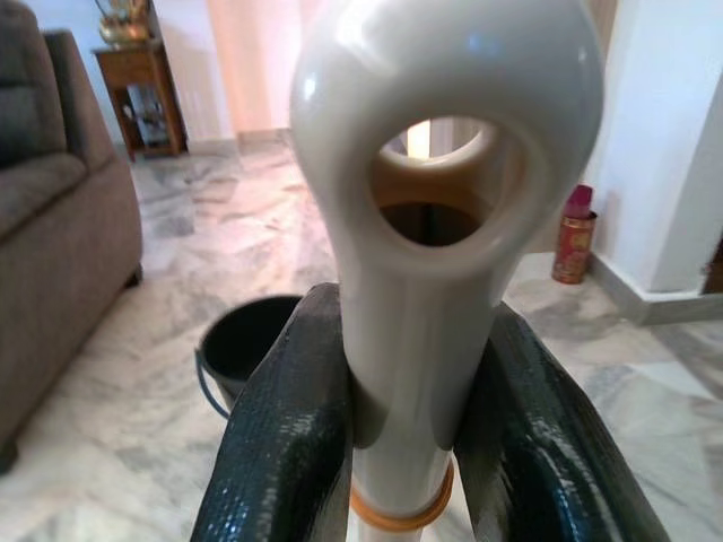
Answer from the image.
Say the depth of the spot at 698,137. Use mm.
Close to 1014 mm.
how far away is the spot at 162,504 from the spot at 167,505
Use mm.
About 12 mm apart.
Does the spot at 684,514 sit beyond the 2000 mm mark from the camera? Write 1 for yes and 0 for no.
0
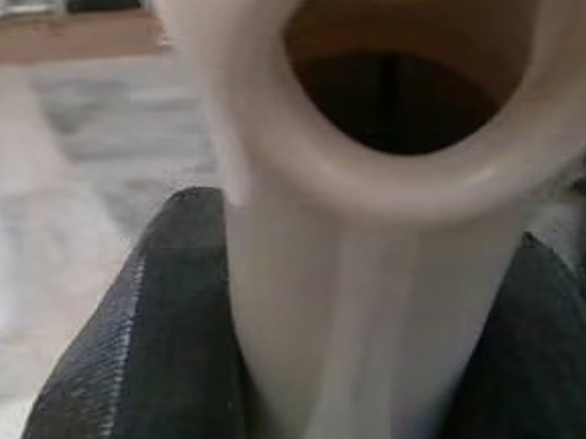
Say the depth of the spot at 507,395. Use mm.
Close to 70 mm.
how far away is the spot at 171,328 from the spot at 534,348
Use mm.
About 30 mm apart.
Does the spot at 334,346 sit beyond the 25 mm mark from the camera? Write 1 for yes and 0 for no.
1
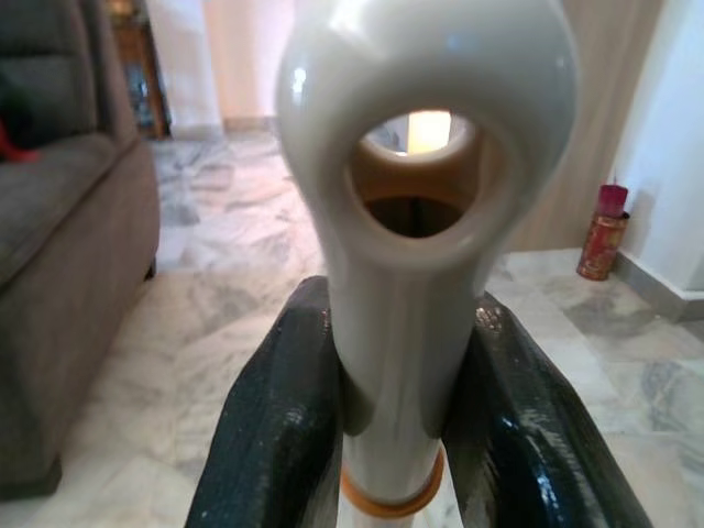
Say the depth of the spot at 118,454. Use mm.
Close to 910 mm.
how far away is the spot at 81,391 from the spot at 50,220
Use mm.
About 346 mm apart.
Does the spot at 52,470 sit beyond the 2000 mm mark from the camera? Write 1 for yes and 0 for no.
0
